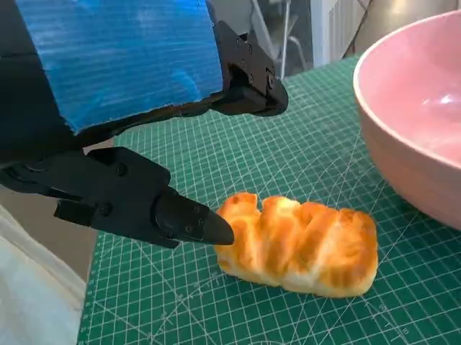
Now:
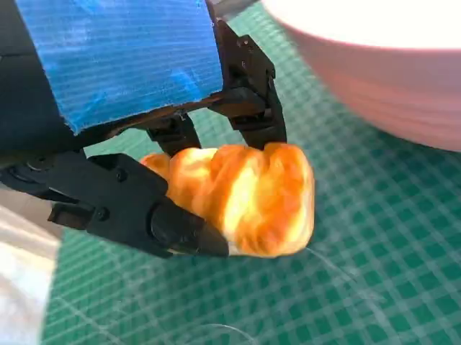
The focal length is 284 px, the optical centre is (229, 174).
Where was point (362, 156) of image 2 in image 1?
[388, 223]
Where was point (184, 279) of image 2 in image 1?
[235, 300]
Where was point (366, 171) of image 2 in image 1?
[392, 235]
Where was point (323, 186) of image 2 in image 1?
hidden
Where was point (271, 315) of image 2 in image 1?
[319, 337]
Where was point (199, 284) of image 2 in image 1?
[251, 306]
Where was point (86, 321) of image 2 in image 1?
[130, 328]
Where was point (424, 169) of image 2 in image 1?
[435, 242]
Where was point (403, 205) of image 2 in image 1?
[421, 266]
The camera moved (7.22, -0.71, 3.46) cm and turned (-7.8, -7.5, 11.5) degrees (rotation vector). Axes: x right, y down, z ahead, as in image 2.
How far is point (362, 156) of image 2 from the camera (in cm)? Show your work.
In image 1: (388, 223)
Lens distortion: small
Corrected for the turn = (388, 223) rotated by (7.8, 7.5, -11.5) degrees = (443, 148)
Shift in x = 443 - 362 = 81 px
Pixels from centre = 443 - 229 = 214 px
Depth = (focal length * move right - pixels from centre * move ahead) / shift = (284 * 7.22 - 214 * 3.46) / 81 = (2050.48 - 740.44) / 81 = 1310.04 / 81 = 16.2 cm
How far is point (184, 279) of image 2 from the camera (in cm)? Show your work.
In image 1: (235, 300)
Lens distortion: small
Corrected for the turn = (235, 300) rotated by (7.8, 7.5, -11.5) degrees = (292, 251)
Shift in x = 292 - 184 = 108 px
Pixels from centre = 292 - 229 = 63 px
Depth = (focal length * move right - pixels from centre * move ahead) / shift = (284 * 7.22 - 63 * 3.46) / 108 = (2050.48 - 217.98) / 108 = 1832.5 / 108 = 17.0 cm
